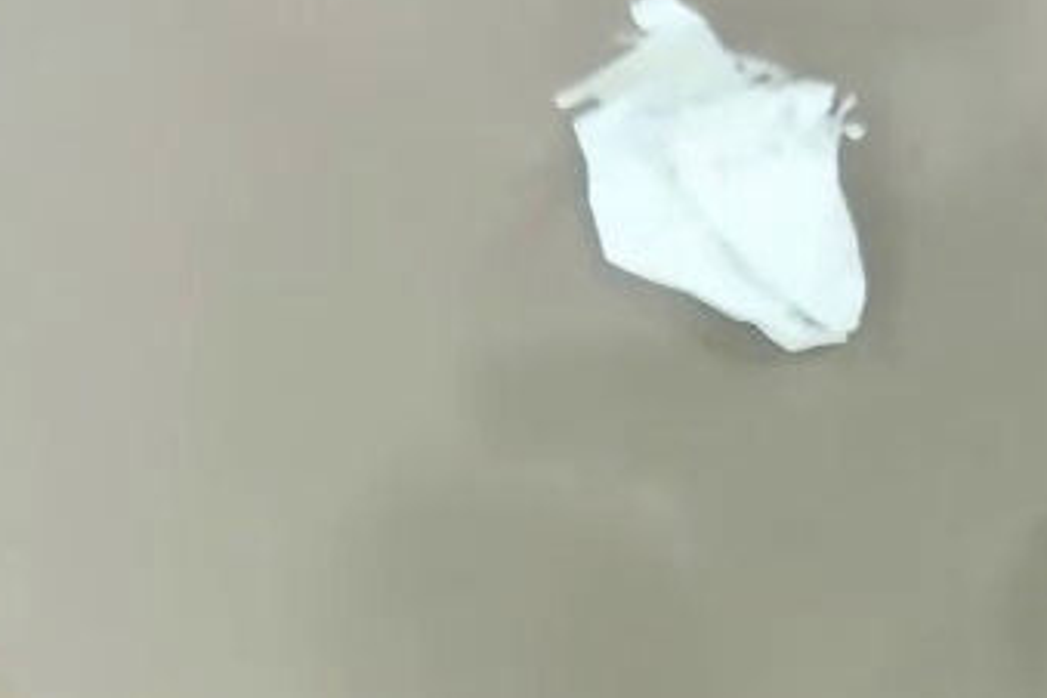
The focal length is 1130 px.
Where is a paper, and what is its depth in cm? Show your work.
Location: (711, 146)
Opposite edges: (575, 85), (859, 259)
Apparent span = √((859 - 575)² + (259 - 85)²) = 333 px
Real span ≈ 8.9 cm
Depth = focal length · real span / apparent span = 1130 · 8.9 / 333 = 30.2 cm
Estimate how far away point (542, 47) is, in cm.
28.6
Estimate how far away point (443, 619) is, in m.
0.343
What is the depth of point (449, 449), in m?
0.325
